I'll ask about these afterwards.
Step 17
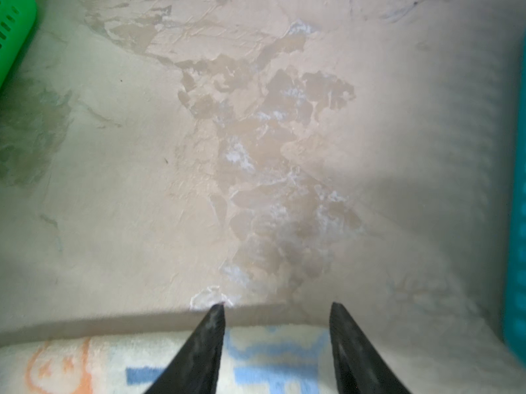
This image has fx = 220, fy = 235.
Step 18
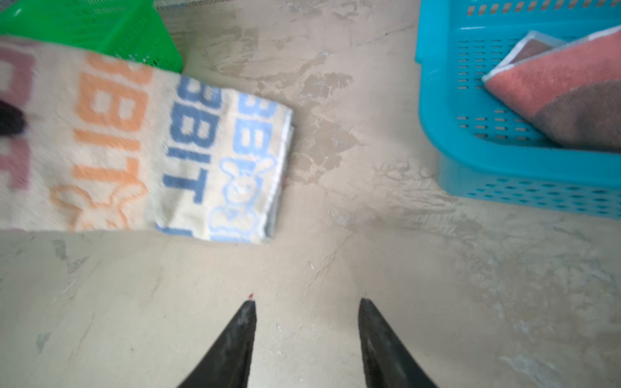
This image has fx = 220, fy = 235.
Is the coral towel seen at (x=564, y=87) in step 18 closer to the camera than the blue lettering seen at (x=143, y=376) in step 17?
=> no
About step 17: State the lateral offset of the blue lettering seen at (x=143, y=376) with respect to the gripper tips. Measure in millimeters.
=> left 76 millimeters
